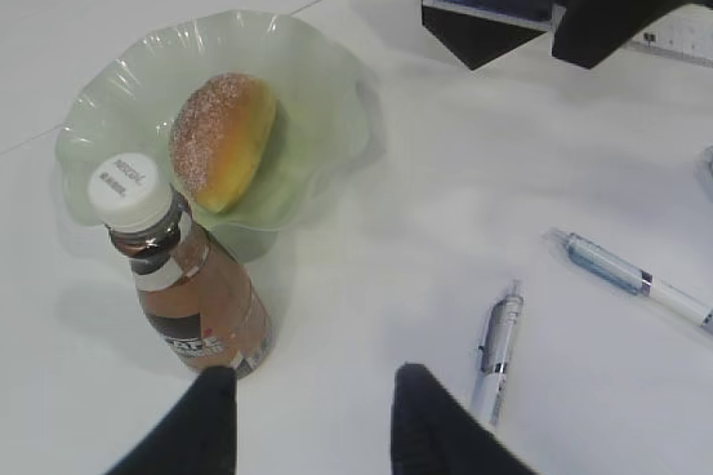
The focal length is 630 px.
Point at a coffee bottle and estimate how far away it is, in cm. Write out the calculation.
Position in the image: (201, 302)
Edges: (139, 299), (213, 237)
Span in pixels = √((213 - 139)² + (299 - 237)²) = 97 px
Real span ≈ 4.8 cm
Distance = focal length × real span / span in pixels = 630 × 4.8 / 97 = 31.2 cm
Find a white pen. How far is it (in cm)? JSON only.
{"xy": [502, 329], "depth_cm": 36.0}
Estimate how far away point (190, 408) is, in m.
0.10
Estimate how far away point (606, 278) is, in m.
0.37
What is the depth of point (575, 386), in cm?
34.5
